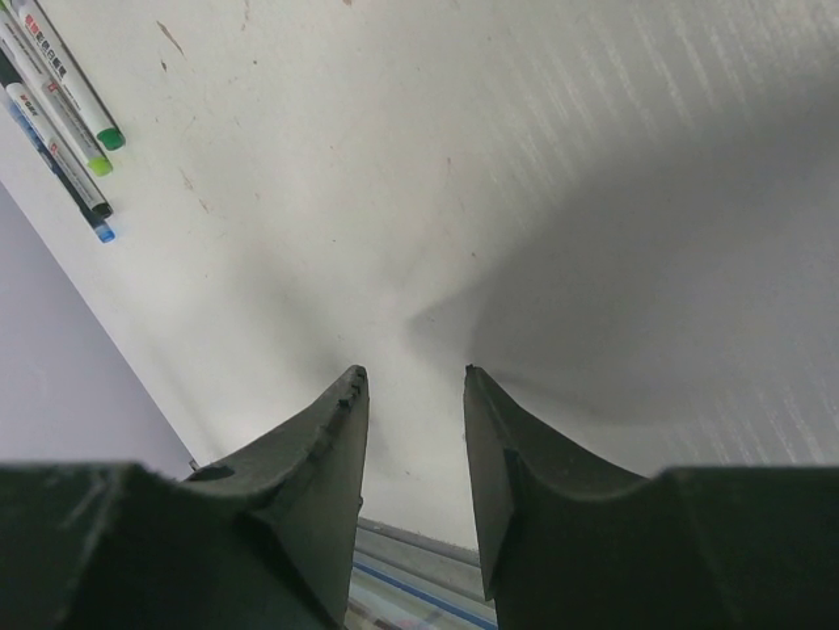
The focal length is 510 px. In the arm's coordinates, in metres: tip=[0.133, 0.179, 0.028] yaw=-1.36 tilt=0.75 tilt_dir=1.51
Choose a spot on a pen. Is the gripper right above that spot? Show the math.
Pen: pixel (36, 25)
Going straight down, the gripper lands at: (449, 352)
Error right in the picture: about -0.255 m
Error up in the picture: about 0.061 m
Picture right, in the arm's axes = (cos(yaw), sin(yaw)) = (cos(-1.36), sin(-1.36)) = (0.209, -0.978)
Picture up, in the arm's axes = (-sin(yaw), cos(yaw)) = (0.978, 0.209)
Move = error right * picture right + error up * picture up = -0.255 * (0.209, -0.978) + 0.061 * (0.978, 0.209) = (0.006, 0.262) m
New position = tip + move = (0.133, 0.179) + (0.006, 0.262) = (0.139, 0.441) m
Length of the move = sqrt(0.006^2 + 0.262^2) = 0.262 m
Lined up (within 0.02 m)? 0.262 >= 0.02, so no
